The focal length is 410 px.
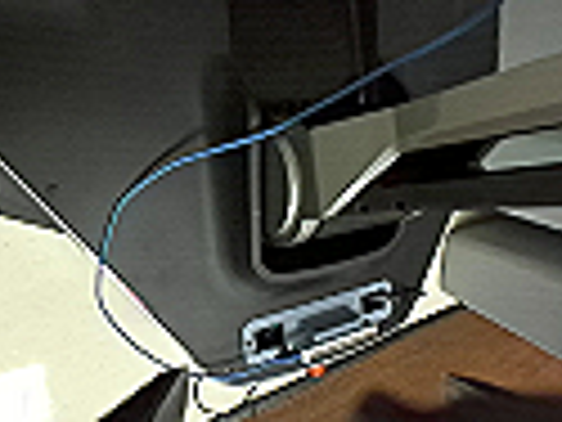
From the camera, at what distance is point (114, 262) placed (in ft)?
1.216

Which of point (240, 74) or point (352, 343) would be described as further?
point (352, 343)

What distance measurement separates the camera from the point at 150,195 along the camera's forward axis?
1.238 ft

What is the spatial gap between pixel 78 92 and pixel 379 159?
10.22 inches

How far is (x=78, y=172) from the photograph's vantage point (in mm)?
347

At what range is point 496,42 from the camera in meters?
0.619

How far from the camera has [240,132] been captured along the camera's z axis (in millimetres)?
395

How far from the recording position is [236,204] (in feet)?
1.355

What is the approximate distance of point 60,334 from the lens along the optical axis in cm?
68.9

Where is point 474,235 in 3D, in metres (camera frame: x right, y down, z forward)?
(0.512, 0.066, 1.142)

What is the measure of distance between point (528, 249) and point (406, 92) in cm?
70.2

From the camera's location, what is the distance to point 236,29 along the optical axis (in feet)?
1.408

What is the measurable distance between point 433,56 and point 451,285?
0.819 meters

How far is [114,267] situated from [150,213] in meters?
0.061

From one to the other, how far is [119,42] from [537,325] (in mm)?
1065

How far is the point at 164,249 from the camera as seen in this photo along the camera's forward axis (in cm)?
39.0

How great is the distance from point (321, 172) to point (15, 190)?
0.859ft

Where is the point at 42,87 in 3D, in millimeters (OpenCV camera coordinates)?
(-202, -105, 329)

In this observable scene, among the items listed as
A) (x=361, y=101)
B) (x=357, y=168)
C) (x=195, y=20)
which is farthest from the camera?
(x=361, y=101)

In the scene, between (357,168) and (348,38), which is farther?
(348,38)

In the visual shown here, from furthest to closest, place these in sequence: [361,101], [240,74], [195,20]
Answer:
[361,101], [240,74], [195,20]

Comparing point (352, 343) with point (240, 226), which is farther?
point (352, 343)

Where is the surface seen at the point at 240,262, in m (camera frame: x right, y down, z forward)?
(-0.043, 0.055, 0.431)
